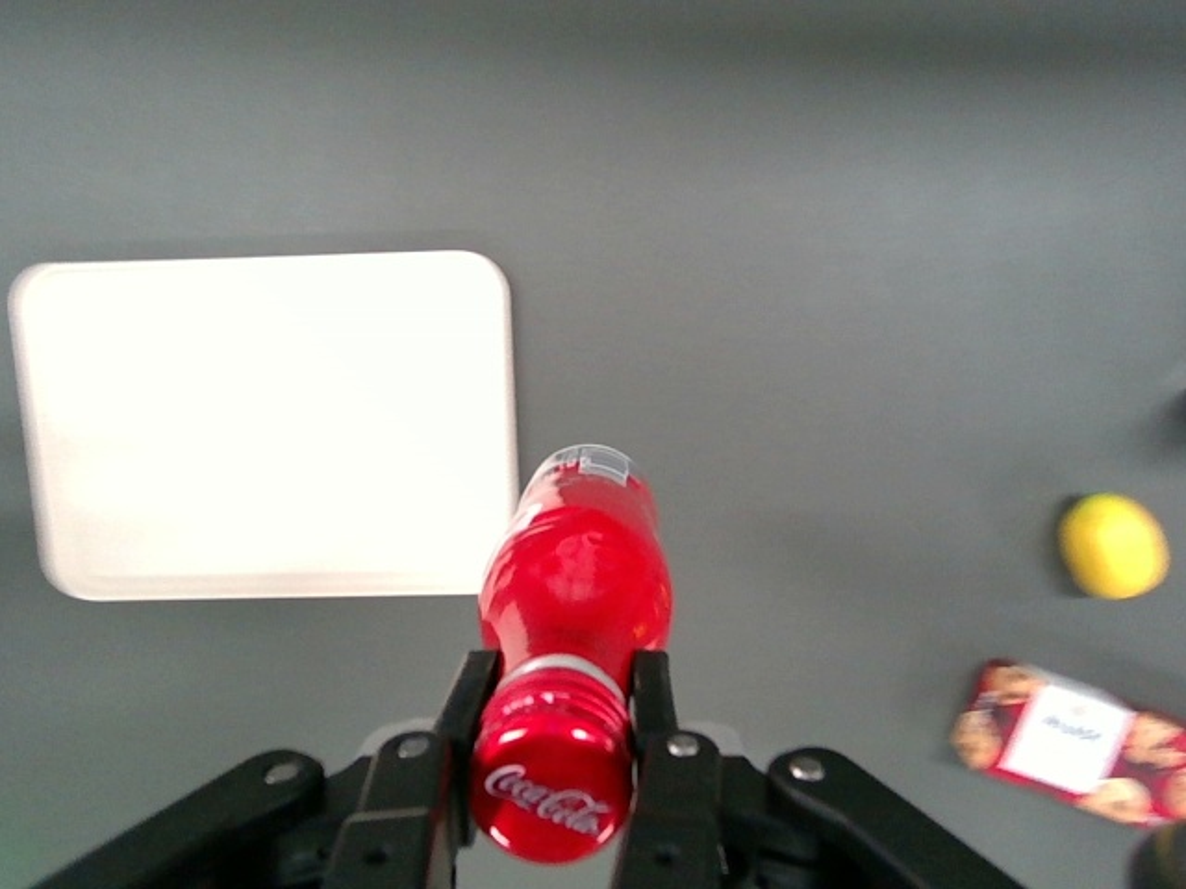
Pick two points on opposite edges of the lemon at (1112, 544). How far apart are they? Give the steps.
Real span ≈ 7.5 cm
Edges: (1095, 493), (1130, 597)
Apparent span = √((1130 − 1095)² + (597 − 493)²) = 110 px
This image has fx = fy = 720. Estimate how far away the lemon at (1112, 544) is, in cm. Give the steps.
Depth = focal length × real span / apparent span = 720 × 7.5 / 110 = 49.1 cm
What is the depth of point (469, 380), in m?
0.50
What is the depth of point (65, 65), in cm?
46.8
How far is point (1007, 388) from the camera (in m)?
0.51
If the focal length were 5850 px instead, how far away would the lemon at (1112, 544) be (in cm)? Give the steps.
Depth = focal length × real span / apparent span = 5850 × 7.5 / 110 = 398.9 cm
